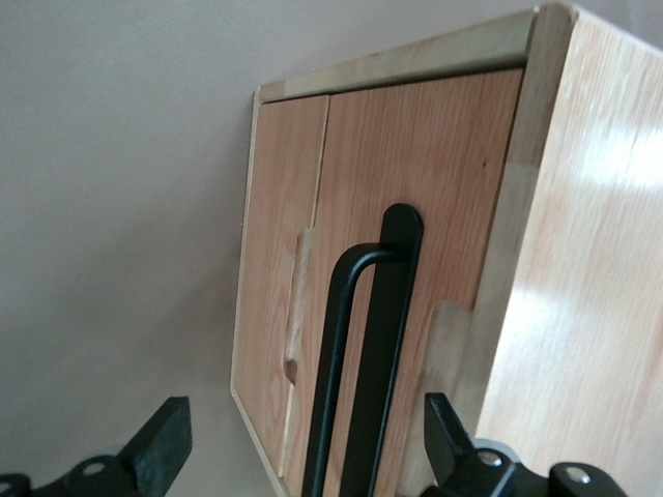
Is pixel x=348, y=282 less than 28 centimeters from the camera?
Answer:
Yes.
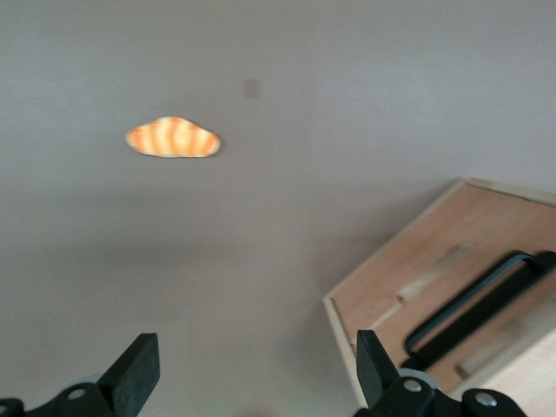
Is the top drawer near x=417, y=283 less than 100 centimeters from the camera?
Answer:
Yes.
